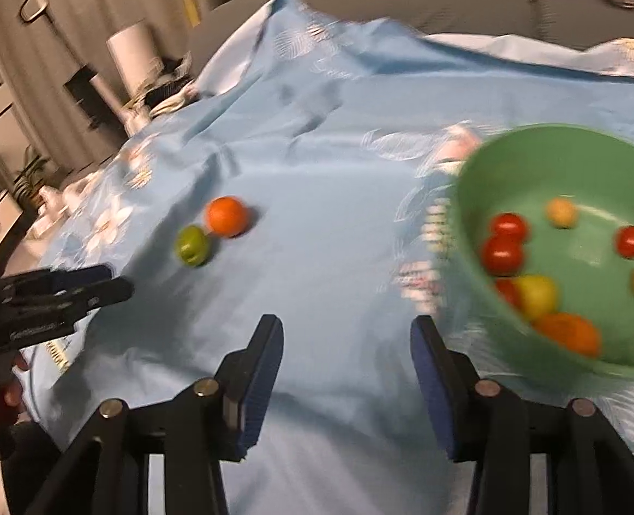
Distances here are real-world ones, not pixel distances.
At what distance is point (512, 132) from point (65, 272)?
0.374 meters

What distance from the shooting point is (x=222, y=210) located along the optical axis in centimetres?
31.1

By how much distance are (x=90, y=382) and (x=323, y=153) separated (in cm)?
32.4

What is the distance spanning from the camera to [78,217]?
0.460m

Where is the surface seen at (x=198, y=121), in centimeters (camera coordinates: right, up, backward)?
(-21.1, 23.1, -52.3)

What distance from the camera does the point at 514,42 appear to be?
0.385 meters

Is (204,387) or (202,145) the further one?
(202,145)

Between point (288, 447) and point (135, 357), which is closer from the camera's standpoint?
point (288, 447)

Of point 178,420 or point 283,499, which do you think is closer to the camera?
point 178,420

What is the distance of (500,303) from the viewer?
5.04 inches

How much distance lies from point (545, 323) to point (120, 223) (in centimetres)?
48.5

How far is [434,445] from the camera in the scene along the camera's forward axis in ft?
0.462

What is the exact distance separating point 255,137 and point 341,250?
20.6 centimetres

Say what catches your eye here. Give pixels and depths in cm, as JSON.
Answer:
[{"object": "orange fruit", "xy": [226, 216], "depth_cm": 31.0}, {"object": "white roll", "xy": [132, 52], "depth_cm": 94.4}, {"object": "green fruit", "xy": [193, 245], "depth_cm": 29.9}]

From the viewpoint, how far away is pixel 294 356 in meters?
0.224

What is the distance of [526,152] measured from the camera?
0.691ft

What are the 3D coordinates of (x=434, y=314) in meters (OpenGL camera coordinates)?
(0.067, -0.034, -0.182)

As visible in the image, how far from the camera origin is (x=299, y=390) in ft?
0.665
